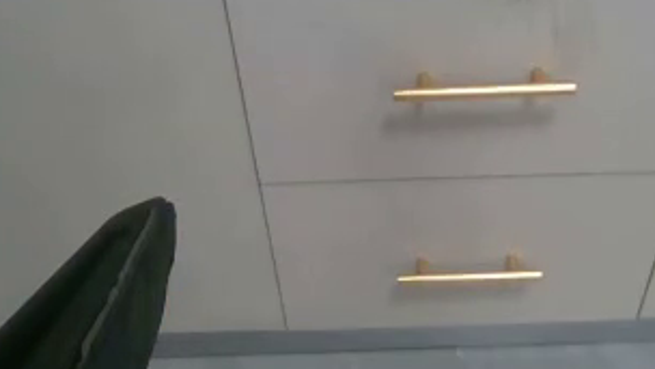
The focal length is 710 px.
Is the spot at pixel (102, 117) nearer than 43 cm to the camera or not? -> no
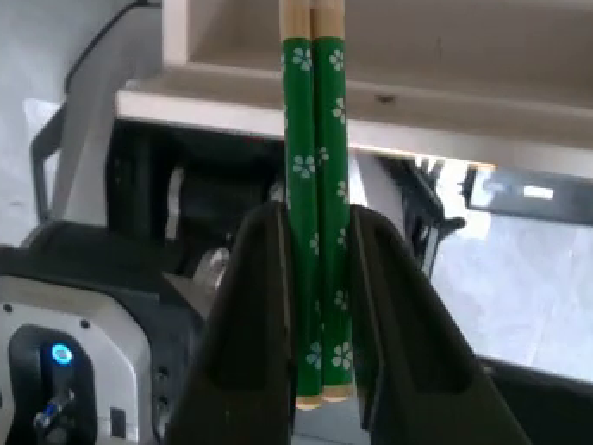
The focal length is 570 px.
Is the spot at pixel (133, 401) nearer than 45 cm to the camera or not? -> yes
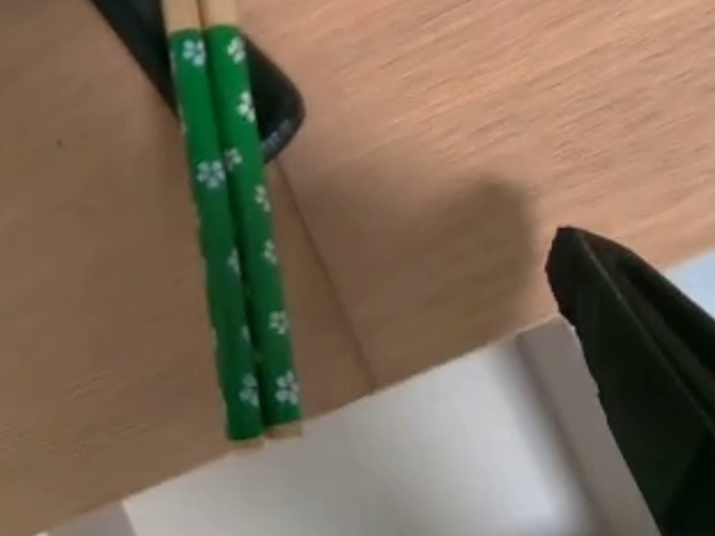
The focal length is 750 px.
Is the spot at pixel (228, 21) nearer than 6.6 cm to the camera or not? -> no
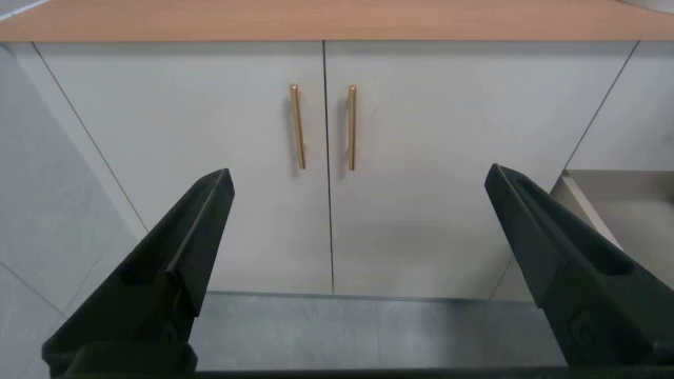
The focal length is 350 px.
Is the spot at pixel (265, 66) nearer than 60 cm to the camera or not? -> yes
